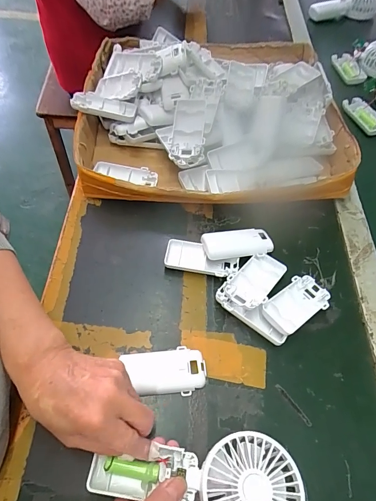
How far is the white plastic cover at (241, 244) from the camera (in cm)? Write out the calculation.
Edges: (202, 248), (272, 241)
Physical size ≈ 9.5 cm
Apparent size = √((272 − 202)² + (248 − 241)²) = 70 px
Focal length ≈ 320 px
Depth = focal length × physical size ÷ apparent size = 320 × 9.5 ÷ 70 = 43.4 cm
